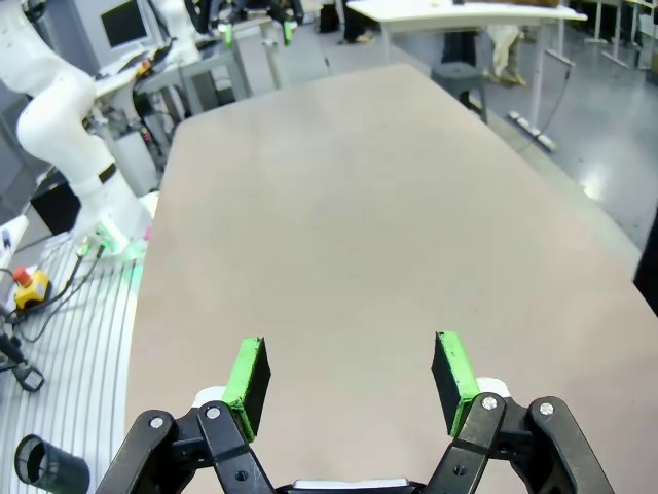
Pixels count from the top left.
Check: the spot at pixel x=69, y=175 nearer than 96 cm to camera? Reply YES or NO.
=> YES
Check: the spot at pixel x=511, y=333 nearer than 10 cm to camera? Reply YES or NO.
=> NO
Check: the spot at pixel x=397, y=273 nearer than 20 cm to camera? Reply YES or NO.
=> NO
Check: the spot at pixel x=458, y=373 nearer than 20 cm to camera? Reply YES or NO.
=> YES
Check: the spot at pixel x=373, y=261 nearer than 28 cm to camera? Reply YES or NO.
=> NO
